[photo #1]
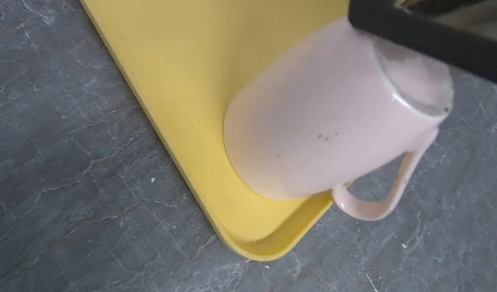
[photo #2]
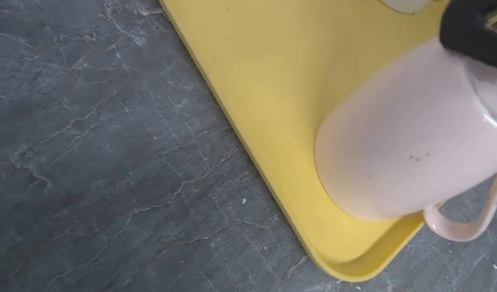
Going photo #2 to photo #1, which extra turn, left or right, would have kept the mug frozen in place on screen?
left
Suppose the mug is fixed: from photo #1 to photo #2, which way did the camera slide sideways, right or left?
left
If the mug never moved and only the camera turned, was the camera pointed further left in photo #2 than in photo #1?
yes
